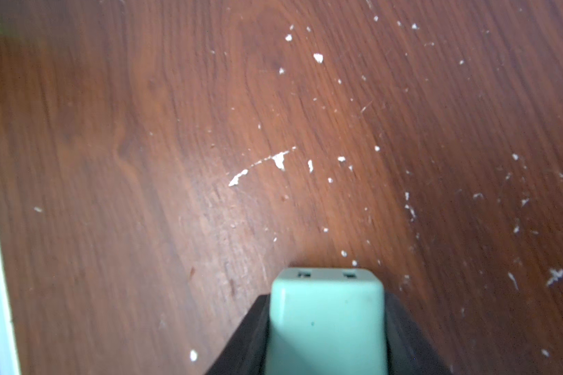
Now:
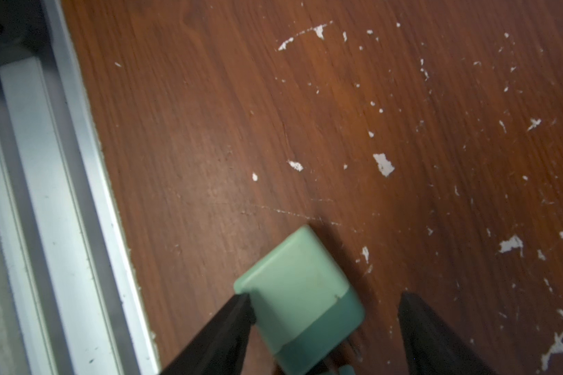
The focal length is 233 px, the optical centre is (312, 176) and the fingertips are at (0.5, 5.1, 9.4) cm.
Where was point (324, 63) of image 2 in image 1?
[284, 201]
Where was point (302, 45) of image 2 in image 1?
[257, 179]
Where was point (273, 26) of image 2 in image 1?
[223, 156]
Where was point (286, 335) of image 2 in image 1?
out of view
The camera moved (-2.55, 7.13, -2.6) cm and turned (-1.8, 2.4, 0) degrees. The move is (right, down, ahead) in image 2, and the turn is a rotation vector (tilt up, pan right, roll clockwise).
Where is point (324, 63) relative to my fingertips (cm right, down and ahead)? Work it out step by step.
Same point in image 1: (284, 201)
Lens distortion: small
Without the rotation = (284, 201) rotated by (1.8, -2.4, 0) degrees = (274, 194)
Parallax in y = 194 − 63 = 131 px
Pixels from centre = 194 − 176 = 18 px
Depth = (focal length × move down − pixels from centre × move ahead) ÷ parallax = (233 × 7.13 − 18 × (-2.6)) ÷ 131 = (1661.29 − (-46.8)) ÷ 131 = 1708.09 ÷ 131 = 13.0 cm
Right of the camera ≈ 0.7 cm
Down from the camera ≈ -6.0 cm
Offset = (right, down, depth) − fingertips = (0.7, -6.0, 13.0) − (0.5, 5.1, 9.4) = (0.2, -11.1, 3.6) cm
Between the fingers? no
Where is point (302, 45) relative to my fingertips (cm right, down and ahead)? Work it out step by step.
Same point in image 1: (257, 179)
Lens distortion: small
Without the rotation = (257, 179) rotated by (1.8, -2.4, 0) degrees = (247, 172)
Parallax in y = 172 − 45 = 127 px
Pixels from centre = 172 − 176 = -4 px
Depth = (focal length × move down − pixels from centre × move ahead) ÷ parallax = (233 × 7.13 − (-4) × (-2.6)) ÷ 127 = (1661.29 − 10.4) ÷ 127 = 1650.89 ÷ 127 = 13.0 cm
Right of the camera ≈ -0.6 cm
Down from the camera ≈ -6.8 cm
Offset = (right, down, depth) − fingertips = (-0.6, -6.8, 13.0) − (0.5, 5.1, 9.4) = (-1.1, -11.9, 3.6) cm
Between the fingers? no
